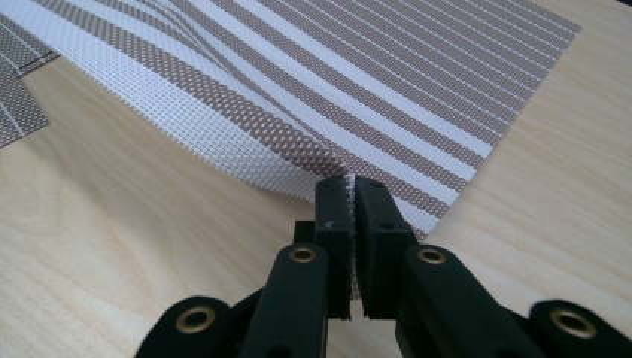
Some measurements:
The spot at pixel x=435, y=266 — depth (cm)? Just the number. 6.4
Does the spot at pixel x=376, y=115 sit beyond the 14 cm mark from the camera? Yes
In terms of distance to the camera, which is greater: the spot at pixel x=27, y=260 or the spot at pixel x=389, y=70? spot at pixel x=389, y=70
between the spot at pixel x=134, y=167 and the spot at pixel x=617, y=121 which is further from camera spot at pixel x=617, y=121
